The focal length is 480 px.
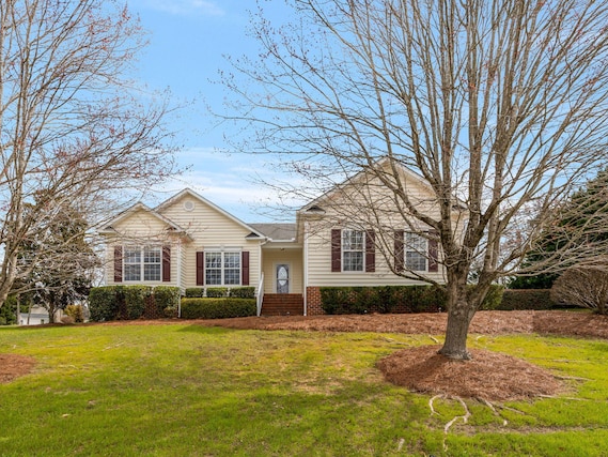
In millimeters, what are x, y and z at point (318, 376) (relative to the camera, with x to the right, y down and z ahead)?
(261, 2603, 8519)

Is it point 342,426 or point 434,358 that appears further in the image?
point 434,358

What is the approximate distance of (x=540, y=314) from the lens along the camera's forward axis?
589 inches

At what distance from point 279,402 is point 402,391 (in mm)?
1968

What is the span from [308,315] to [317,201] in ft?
27.2

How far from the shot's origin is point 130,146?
29.3 feet

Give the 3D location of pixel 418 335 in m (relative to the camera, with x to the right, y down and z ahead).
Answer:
(2.86, 2.67, 12.15)

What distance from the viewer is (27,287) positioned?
9.65 metres

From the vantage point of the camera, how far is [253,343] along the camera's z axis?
11.3 m

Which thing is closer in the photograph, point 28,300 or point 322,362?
point 322,362

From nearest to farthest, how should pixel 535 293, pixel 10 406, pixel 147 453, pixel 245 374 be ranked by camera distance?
pixel 147 453
pixel 10 406
pixel 245 374
pixel 535 293

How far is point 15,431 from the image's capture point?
6074 millimetres

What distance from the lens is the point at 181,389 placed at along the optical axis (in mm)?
7825

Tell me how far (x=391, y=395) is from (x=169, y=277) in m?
13.7

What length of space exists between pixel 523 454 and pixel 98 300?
1620 centimetres

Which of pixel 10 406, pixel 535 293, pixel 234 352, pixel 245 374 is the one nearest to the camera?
pixel 10 406

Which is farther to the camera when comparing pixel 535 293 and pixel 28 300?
pixel 28 300

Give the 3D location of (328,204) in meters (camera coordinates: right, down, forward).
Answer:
(0.47, -0.45, 9.33)

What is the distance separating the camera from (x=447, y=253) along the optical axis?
8.60 meters

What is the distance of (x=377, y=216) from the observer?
8.89m

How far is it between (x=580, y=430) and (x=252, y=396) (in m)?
4.48

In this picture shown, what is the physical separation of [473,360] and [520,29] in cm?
557

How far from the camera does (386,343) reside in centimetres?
1123
